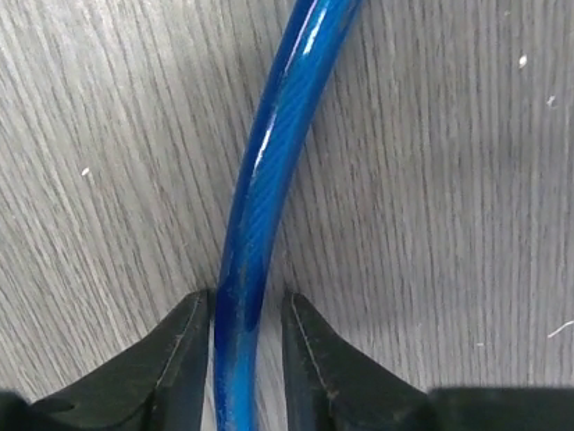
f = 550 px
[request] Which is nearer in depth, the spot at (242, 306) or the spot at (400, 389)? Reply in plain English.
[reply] Closer: the spot at (400, 389)
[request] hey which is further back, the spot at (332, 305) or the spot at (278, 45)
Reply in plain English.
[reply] I'd go with the spot at (332, 305).
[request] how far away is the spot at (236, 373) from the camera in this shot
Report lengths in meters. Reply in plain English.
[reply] 0.147 metres or so.
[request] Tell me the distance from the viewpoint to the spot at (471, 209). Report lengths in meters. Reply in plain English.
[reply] The camera is 0.138 metres from the spot at (471, 209).
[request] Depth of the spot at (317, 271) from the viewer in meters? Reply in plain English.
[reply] 0.145 metres.
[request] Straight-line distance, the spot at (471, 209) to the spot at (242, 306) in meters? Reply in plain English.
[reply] ~0.062 metres
